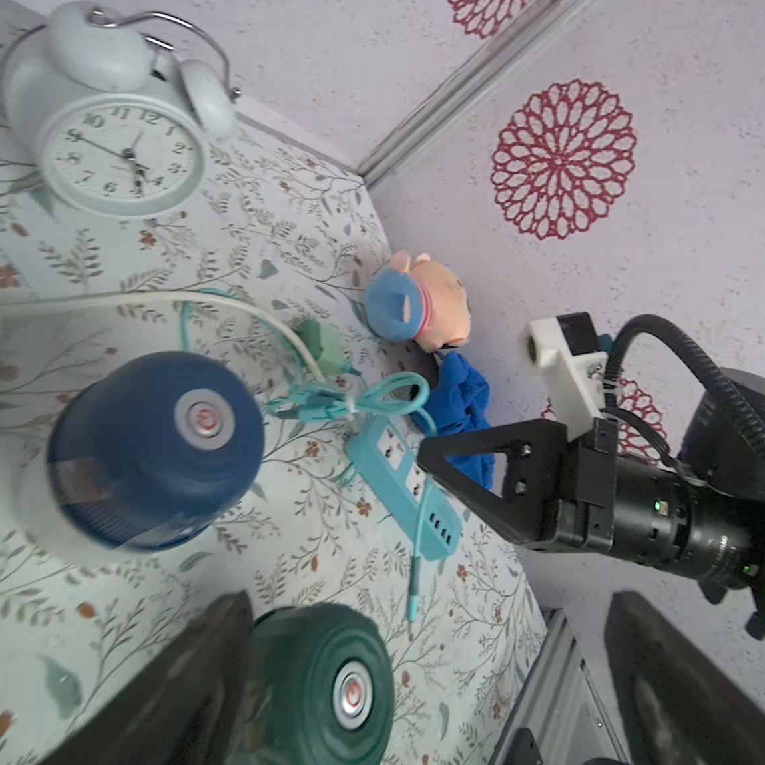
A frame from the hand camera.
In this picture, how far from the camera is the navy blue grinder? Roughly is fine.
19 centimeters.
Q: lateral offset of the navy blue grinder from the end effector's fingertips. Roughly is fine.
12 centimeters to the left.
